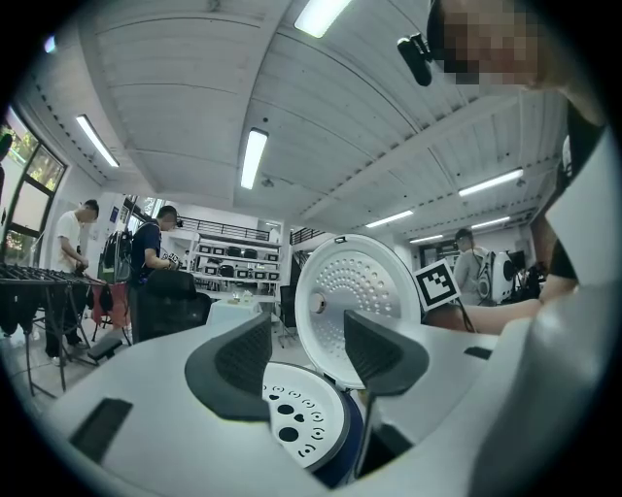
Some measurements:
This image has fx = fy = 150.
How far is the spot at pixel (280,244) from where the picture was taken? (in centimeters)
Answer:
Approx. 329.7cm.
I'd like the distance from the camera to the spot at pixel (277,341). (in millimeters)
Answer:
Approx. 2116mm.
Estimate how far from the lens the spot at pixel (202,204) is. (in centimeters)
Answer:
Approx. 281.1cm.
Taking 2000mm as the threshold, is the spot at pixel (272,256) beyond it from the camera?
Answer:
Yes.
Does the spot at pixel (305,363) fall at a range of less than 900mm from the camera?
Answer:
No.
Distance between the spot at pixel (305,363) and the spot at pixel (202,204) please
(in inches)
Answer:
Approx. 142.4in.
